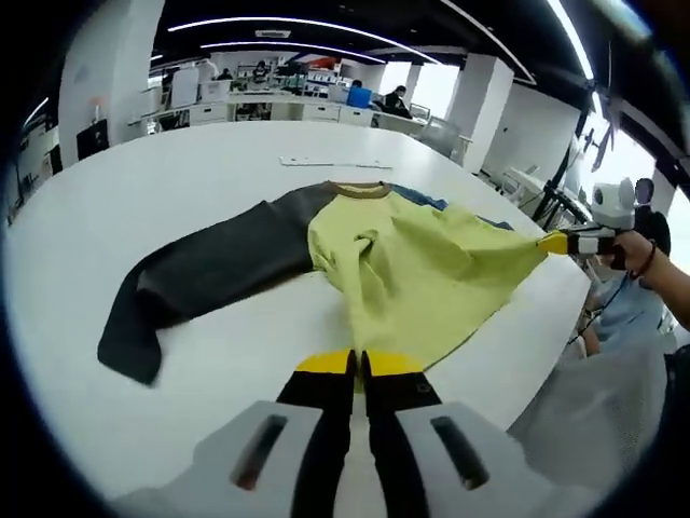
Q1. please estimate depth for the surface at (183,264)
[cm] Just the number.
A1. 20.0

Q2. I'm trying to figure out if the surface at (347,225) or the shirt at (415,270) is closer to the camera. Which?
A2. shirt at (415,270)

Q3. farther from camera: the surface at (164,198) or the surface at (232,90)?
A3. surface at (232,90)

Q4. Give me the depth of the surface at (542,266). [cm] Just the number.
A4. 38.3

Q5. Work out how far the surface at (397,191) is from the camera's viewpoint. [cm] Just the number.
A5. 43.9

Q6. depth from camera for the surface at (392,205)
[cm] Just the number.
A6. 39.0

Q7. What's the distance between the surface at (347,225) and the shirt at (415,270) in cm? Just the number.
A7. 11.7

